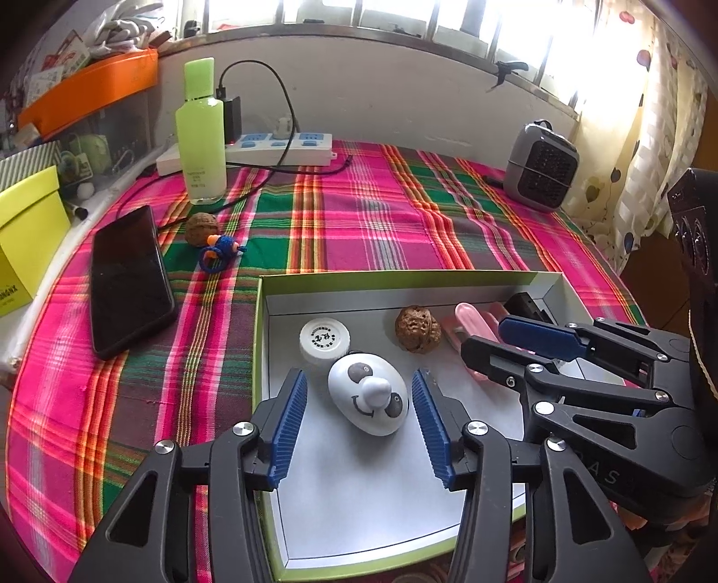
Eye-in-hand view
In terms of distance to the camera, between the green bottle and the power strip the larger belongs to the power strip.
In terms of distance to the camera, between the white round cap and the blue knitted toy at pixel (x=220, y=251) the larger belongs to the blue knitted toy.
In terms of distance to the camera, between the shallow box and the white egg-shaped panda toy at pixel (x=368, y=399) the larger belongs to the shallow box.
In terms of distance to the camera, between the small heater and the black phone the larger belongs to the small heater.
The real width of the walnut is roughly 2.7 cm.
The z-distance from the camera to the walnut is 15.0 cm.
